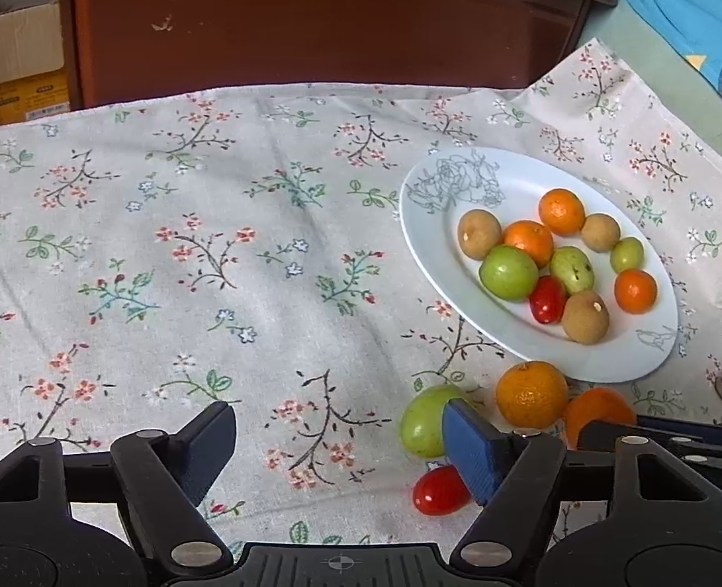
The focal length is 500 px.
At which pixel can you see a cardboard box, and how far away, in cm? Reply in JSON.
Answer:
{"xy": [4, 58], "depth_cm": 33.3}

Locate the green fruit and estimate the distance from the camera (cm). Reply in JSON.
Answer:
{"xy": [423, 419], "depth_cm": 19.4}

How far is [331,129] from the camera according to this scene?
0.337 metres

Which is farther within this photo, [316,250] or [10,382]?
[316,250]

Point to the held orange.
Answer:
(595,411)

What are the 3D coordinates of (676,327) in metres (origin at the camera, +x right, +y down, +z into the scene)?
(0.206, 0.022, 0.275)

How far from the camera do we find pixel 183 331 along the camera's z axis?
0.713 ft

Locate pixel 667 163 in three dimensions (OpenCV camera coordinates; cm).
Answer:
(26.1, -10.9, 35.1)

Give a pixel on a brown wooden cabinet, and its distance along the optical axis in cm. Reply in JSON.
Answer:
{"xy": [314, 6], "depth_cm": 31.4}

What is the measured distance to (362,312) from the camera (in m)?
0.249

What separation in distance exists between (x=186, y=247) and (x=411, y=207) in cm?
13.1

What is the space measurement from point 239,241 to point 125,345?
8.5 cm

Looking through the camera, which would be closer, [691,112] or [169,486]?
[169,486]

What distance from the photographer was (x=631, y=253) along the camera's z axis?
0.979ft

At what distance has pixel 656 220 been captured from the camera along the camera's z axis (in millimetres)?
373

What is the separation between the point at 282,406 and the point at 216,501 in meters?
0.051

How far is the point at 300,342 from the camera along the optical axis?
0.745 feet

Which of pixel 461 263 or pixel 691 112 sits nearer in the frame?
pixel 461 263

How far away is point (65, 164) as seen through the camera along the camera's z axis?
0.271 m

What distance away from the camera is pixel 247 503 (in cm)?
17.5

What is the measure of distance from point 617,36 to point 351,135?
0.289 metres
